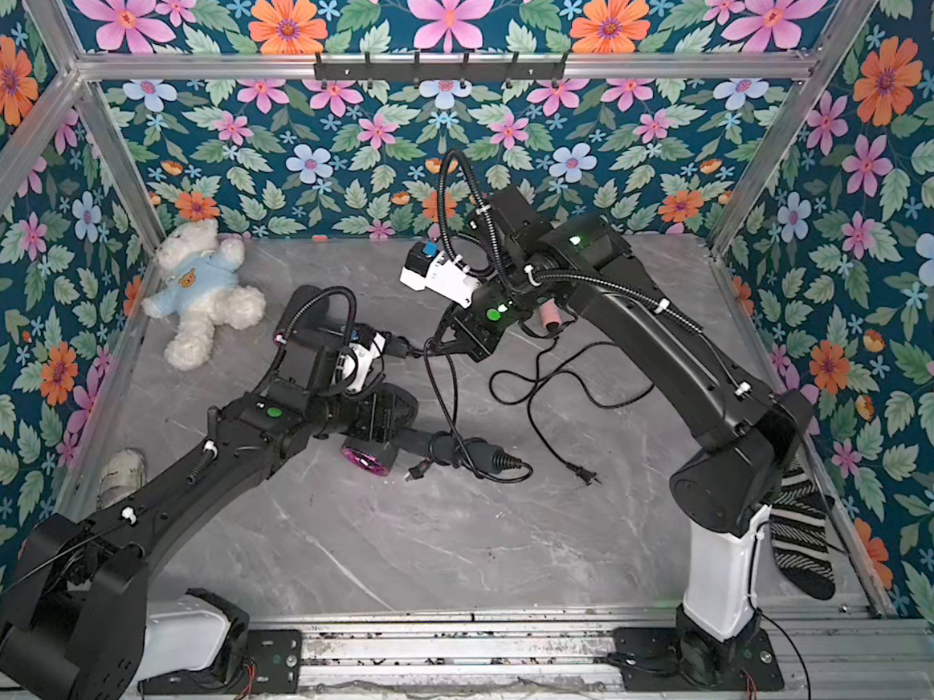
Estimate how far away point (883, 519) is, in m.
0.861
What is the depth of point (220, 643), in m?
0.640
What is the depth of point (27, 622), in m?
0.423
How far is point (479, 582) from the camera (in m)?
0.816
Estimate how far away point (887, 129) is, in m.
0.840
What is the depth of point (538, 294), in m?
0.568
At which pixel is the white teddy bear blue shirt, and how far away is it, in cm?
(203, 287), 105.2 cm
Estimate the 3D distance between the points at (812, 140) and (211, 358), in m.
1.092
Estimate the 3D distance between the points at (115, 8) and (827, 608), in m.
1.328
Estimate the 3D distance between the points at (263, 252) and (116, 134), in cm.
33.9
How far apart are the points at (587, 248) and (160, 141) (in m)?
0.846
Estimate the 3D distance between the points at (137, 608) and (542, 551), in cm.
58.7
